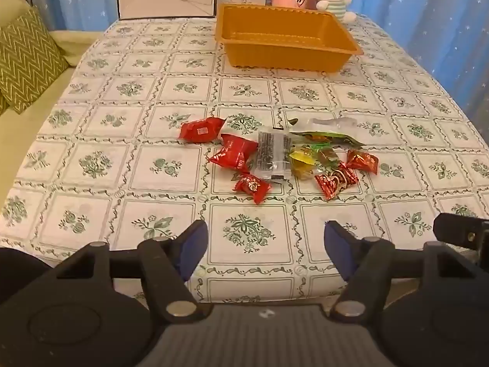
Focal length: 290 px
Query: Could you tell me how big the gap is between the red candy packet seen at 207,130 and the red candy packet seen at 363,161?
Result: About 17.3 cm.
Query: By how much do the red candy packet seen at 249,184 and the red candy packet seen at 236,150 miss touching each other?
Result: About 1.2 cm.
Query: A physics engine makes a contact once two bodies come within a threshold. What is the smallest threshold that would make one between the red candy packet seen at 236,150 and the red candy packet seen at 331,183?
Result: About 8.0 cm.
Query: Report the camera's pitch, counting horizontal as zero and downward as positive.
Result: About 52°.
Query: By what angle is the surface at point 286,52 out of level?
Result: About 69°.
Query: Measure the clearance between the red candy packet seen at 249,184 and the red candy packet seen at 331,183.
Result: About 5.6 cm.
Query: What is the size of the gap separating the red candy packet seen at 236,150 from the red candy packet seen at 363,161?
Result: About 12.2 cm.
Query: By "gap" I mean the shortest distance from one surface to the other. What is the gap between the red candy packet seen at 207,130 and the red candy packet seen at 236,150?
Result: About 0.9 cm.
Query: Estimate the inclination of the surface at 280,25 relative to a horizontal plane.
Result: About 82°.
